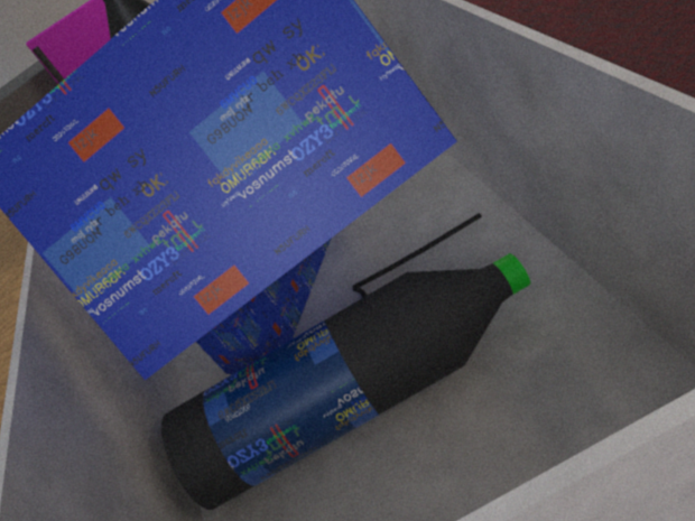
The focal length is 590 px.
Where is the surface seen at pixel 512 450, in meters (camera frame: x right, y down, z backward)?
(0.118, 0.137, -0.433)

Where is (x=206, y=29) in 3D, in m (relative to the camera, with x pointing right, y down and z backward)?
(-0.095, -0.155, -0.389)

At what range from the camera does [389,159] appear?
0.408 meters

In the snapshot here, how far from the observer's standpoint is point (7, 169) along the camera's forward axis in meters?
0.396

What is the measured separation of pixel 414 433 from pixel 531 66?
0.928ft

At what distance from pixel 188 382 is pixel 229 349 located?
94 millimetres

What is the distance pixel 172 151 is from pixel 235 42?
0.086m

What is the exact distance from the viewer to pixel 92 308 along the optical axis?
0.414 metres

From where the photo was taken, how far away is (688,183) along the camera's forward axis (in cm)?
31.7

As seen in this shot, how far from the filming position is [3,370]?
7.435 ft

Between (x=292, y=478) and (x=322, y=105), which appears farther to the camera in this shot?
(x=292, y=478)

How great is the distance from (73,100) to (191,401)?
0.247 meters

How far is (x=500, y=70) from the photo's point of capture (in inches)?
17.50

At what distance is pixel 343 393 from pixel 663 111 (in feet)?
0.887

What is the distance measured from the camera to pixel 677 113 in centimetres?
29.4

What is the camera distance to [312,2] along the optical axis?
390 millimetres

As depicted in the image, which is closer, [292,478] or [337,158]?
[337,158]

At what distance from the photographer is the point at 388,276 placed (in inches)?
23.56

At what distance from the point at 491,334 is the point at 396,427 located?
0.113 meters

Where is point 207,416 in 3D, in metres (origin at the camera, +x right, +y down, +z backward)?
(-0.108, 0.121, -0.446)
